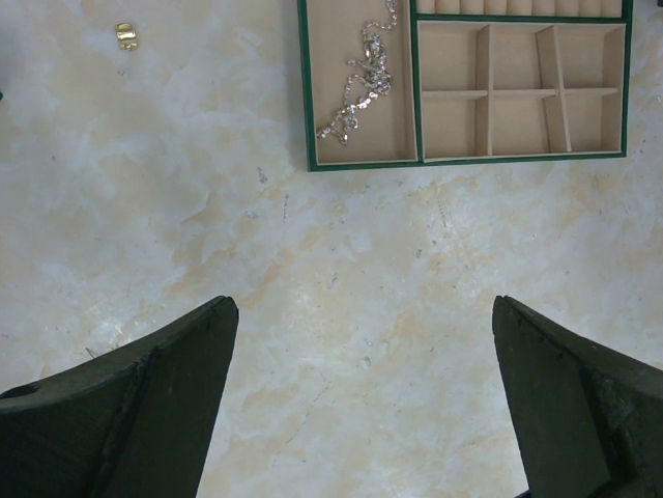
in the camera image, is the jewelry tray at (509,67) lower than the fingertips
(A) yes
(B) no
(B) no
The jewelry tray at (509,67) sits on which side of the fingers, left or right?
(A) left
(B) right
(B) right
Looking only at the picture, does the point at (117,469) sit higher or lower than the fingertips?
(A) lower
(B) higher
(A) lower
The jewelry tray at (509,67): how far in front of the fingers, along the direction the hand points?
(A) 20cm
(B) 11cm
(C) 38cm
(A) 20cm
